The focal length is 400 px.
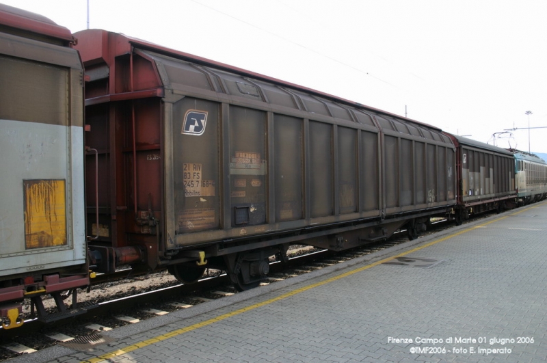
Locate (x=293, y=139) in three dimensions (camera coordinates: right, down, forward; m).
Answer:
(0.36, -0.75, 7.10)

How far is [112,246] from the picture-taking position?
17.9 feet

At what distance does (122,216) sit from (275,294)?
2409 millimetres

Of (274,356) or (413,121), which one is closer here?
(274,356)

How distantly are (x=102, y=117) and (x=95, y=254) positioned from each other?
6.48ft

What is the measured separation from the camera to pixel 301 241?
748 cm

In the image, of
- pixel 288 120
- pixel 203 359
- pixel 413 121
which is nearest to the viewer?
pixel 203 359

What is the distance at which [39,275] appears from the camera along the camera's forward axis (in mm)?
3961

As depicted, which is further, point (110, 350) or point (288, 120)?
point (288, 120)

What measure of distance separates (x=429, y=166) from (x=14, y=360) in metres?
11.7

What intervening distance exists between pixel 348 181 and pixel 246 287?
3429mm

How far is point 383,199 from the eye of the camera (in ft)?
32.2

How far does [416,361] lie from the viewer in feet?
11.8

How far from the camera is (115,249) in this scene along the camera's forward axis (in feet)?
16.8

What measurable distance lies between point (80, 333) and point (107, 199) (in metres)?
1.74

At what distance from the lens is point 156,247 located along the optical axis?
5.05 meters

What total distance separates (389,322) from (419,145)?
8.36 metres

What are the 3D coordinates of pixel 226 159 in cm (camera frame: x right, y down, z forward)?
(-67, -31, 575)

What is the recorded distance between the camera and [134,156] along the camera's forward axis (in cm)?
530

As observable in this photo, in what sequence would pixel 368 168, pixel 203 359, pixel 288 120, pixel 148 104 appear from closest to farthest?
pixel 203 359
pixel 148 104
pixel 288 120
pixel 368 168

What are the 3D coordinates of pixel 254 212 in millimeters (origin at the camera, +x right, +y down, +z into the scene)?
(-296, 496, 6305)

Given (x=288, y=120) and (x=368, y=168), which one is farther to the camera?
(x=368, y=168)

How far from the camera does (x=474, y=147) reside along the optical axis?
677 inches
